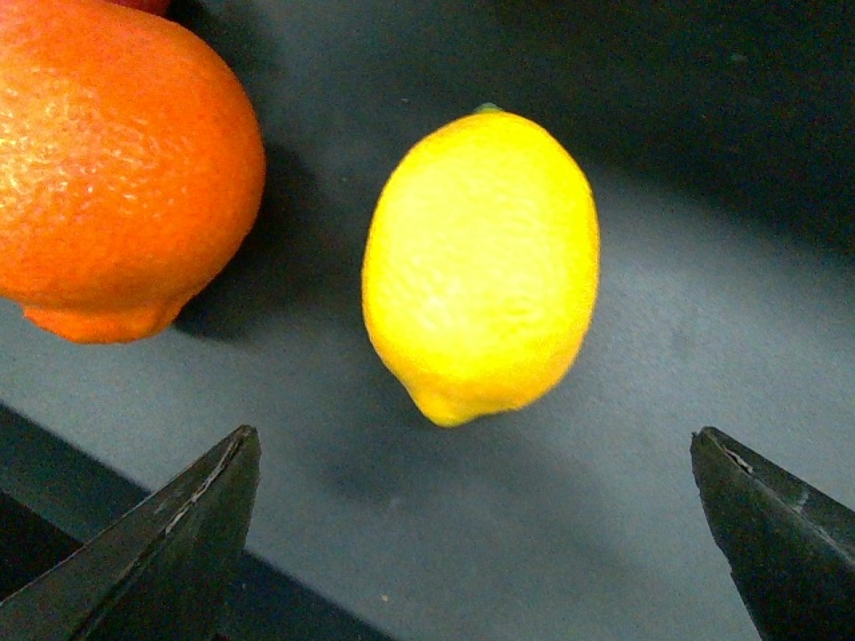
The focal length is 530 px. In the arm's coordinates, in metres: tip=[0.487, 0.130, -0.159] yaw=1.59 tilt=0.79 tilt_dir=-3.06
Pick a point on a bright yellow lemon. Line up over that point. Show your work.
Bright yellow lemon: pixel (480, 261)
Going straight down, the gripper lands at: (466, 455)
Error right in the picture ~ 0.003 m
Error up in the picture ~ 0.037 m
Picture right, in the arm's axes = (cos(yaw), sin(yaw)) = (cos(1.59), sin(1.59)) = (-0.019, 1.000)
Picture up, in the arm's axes = (-sin(yaw), cos(yaw)) = (-1.000, -0.019)
Move = error right * picture right + error up * picture up = 0.003 * (-0.019, 1.000) + 0.037 * (-1.000, -0.019) = (-0.037, 0.002) m
Goal = tip + move = (0.487, 0.130) + (-0.037, 0.002) = (0.450, 0.132) m
Length of the move = sqrt((-0.037)**2 + 0.002**2) = 0.037 m
Already lined up (within 0.02 m)? 0.037 >= 0.02, so no
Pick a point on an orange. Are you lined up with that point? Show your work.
Orange: pixel (115, 160)
Going straight down, the gripper lands at: (466, 455)
Error right in the picture ~ -0.075 m
Error up in the picture ~ 0.058 m
Picture right, in the arm's axes = (cos(yaw), sin(yaw)) = (cos(1.59), sin(1.59)) = (-0.019, 1.000)
Picture up, in the arm's axes = (-sin(yaw), cos(yaw)) = (-1.000, -0.019)
Move = error right * picture right + error up * picture up = -0.075 * (-0.019, 1.000) + 0.058 * (-1.000, -0.019) = (-0.057, -0.076) m
Goal = tip + move = (0.487, 0.130) + (-0.057, -0.076) = (0.430, 0.054) m
Length of the move = sqrt((-0.057)**2 + (-0.076)**2) = 0.095 m
Lined up (within 0.02 m)? 0.095 >= 0.02, so no
